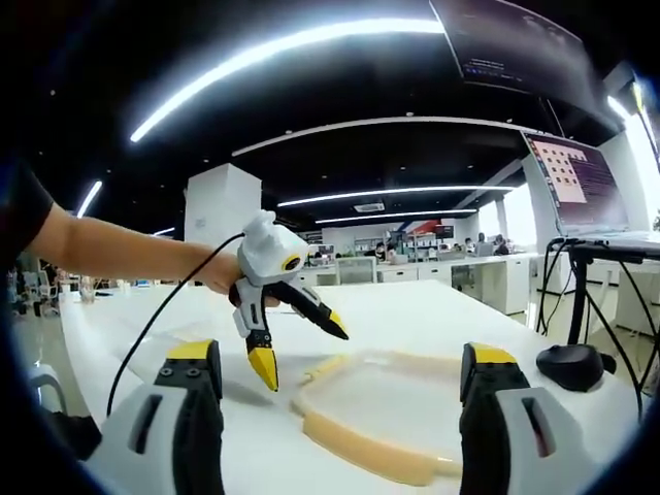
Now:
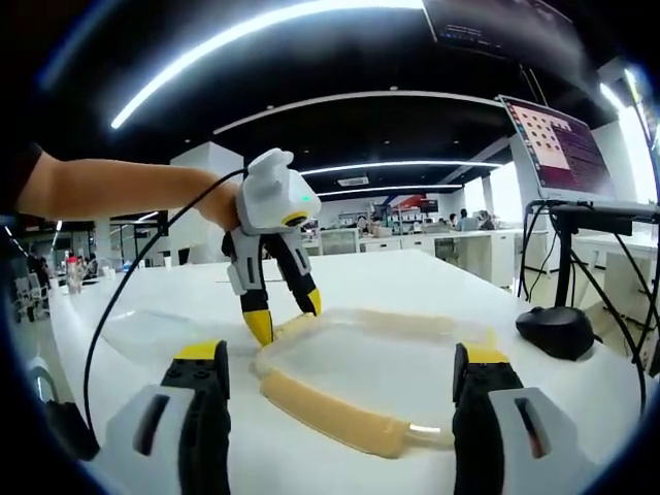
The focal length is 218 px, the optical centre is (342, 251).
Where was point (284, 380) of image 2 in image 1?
[321, 420]
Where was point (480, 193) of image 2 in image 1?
[494, 217]
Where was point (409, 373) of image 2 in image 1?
[434, 411]
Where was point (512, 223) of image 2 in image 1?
[525, 246]
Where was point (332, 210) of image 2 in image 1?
[348, 236]
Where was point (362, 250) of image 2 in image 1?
[379, 278]
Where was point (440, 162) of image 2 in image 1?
[456, 187]
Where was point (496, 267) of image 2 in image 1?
[511, 292]
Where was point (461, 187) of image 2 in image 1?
[476, 211]
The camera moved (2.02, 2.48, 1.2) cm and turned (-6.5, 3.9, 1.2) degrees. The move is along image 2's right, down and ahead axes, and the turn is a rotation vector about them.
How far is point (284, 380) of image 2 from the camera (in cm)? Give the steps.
Same point in image 1: (321, 420)
Lens distortion: too large to triangulate
Depth ≈ 14.1 cm
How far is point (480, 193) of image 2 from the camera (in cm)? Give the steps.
Same point in image 1: (494, 217)
Lens distortion: too large to triangulate
Depth ≈ 486.5 cm
